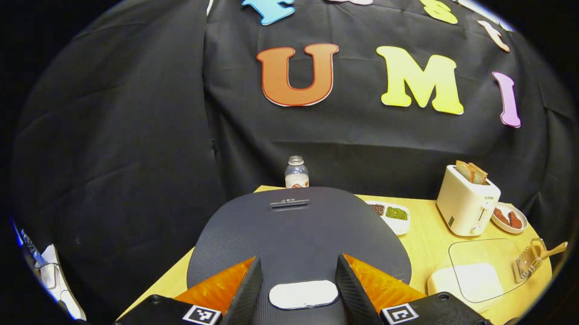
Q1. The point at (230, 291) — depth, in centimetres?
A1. 8.6 centimetres from the camera.

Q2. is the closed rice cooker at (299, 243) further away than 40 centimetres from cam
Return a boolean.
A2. false

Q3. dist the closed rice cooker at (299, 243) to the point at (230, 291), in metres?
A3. Around 0.096 metres, point to point.

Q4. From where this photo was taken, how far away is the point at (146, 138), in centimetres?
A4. Looks like 56.9 centimetres.

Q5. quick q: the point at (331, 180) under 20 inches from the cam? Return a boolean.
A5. false

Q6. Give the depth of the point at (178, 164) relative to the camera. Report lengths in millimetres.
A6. That's 691 millimetres.

